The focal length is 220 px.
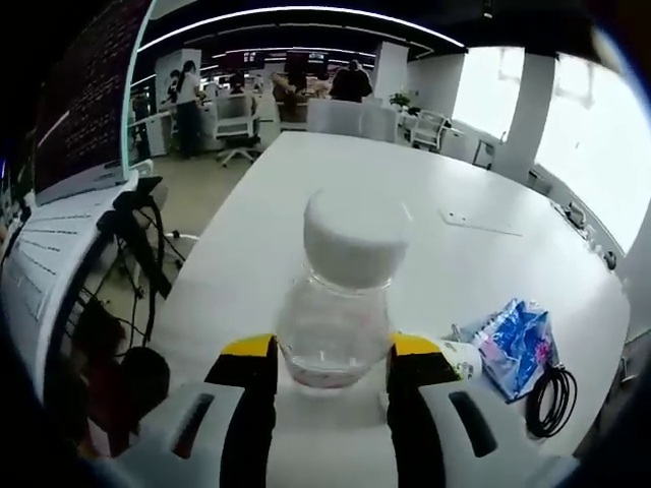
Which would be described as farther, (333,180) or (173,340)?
(333,180)

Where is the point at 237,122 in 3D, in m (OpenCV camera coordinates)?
(-1.095, -1.386, 2.036)

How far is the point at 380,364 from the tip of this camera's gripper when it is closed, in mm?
104

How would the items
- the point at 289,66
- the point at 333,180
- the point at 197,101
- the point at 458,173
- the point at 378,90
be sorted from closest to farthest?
the point at 333,180
the point at 458,173
the point at 197,101
the point at 289,66
the point at 378,90

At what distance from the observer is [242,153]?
2342 mm

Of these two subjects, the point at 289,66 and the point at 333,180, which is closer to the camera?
the point at 333,180

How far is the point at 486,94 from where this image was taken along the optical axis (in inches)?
91.49

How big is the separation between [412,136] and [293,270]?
3.253m

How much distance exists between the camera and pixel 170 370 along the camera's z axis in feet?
0.457

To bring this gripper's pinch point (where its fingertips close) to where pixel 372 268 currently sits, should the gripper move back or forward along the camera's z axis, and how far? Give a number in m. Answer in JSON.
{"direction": "back", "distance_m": 0.070}

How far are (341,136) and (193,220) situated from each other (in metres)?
1.352

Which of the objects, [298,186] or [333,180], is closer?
[298,186]

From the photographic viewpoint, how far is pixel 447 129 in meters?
2.643

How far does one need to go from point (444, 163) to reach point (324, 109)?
57.2 cm

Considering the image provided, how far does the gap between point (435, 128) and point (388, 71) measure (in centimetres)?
251.9

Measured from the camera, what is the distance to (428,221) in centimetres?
39.2

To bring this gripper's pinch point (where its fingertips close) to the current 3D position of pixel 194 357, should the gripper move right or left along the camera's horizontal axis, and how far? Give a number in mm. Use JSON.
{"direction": "left", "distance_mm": 134}

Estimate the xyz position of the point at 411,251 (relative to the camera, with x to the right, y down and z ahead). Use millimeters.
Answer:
(123, 15, 318)

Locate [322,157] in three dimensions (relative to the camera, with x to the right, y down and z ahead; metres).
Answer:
(-0.026, -0.246, 0.587)

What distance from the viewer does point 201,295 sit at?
0.708ft

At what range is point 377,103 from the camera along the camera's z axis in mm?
2875

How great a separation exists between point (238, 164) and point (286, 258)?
2497mm

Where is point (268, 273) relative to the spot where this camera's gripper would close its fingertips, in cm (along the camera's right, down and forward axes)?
(-7.6, -1.1, 13.1)

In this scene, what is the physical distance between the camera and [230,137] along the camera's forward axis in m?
2.122

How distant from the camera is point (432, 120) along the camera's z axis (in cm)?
264.9

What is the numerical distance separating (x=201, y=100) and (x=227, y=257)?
3103 millimetres

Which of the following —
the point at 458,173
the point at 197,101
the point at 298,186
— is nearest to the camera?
the point at 298,186
